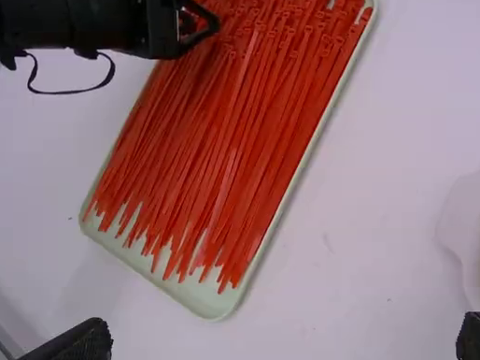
the tray @ x=202, y=299 offset left or right of the fingertips: Left by 3.3 in
approach-axis distance from fingertips to the tray @ x=202, y=299: 8.5 in
